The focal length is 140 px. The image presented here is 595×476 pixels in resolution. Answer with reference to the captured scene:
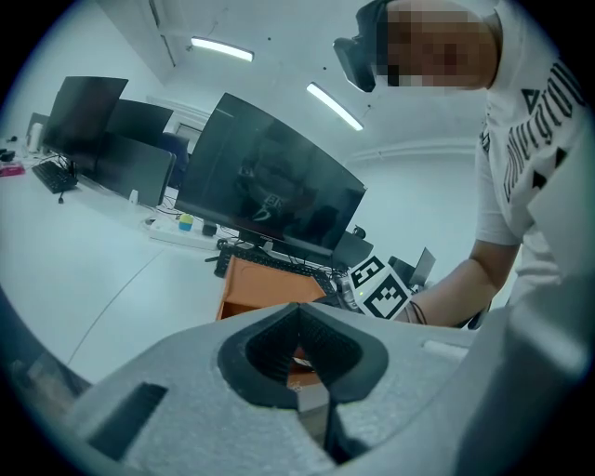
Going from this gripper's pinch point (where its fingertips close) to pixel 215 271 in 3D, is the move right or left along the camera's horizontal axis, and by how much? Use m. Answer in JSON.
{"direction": "left", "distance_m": 0.227}

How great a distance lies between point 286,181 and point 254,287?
1.098 feet

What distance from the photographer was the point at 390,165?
8.554 feet

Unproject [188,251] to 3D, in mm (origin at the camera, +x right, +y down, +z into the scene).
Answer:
(-338, 48, 367)

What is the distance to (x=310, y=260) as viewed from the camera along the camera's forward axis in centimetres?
77.5

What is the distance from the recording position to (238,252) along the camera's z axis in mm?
442

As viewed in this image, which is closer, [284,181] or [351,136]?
[284,181]

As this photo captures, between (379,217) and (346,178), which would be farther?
(379,217)

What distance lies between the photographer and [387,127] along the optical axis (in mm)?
2218

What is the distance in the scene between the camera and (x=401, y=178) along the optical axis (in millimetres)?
2316

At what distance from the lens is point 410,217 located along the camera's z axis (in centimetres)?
201.4

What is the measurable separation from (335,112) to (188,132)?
3.54 m

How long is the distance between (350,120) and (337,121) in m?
0.98

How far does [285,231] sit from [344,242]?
44.0 centimetres

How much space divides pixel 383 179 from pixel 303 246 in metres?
3.10

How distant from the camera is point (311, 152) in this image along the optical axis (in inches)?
16.77

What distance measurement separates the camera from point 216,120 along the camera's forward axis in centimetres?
29.3

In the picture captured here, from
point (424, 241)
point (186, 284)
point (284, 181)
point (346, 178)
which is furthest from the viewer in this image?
point (424, 241)

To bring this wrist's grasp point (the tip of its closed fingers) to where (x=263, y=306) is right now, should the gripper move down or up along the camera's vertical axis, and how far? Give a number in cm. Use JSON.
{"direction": "down", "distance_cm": 7.4}

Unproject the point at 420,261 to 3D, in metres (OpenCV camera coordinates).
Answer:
(1.148, 0.241, 1.060)

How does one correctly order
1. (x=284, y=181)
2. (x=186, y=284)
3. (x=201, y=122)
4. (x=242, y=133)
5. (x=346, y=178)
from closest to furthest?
(x=186, y=284) → (x=242, y=133) → (x=284, y=181) → (x=346, y=178) → (x=201, y=122)

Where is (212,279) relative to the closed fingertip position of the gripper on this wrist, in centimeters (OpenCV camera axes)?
(-23.0, 5.9, 21.3)

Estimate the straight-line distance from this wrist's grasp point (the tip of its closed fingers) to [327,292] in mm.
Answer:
426

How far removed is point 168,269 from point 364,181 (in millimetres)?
3771

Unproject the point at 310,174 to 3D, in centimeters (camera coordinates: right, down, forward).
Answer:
(4.1, -21.1, 45.6)

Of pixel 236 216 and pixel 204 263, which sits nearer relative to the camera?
pixel 204 263

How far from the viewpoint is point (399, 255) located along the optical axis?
2022 millimetres
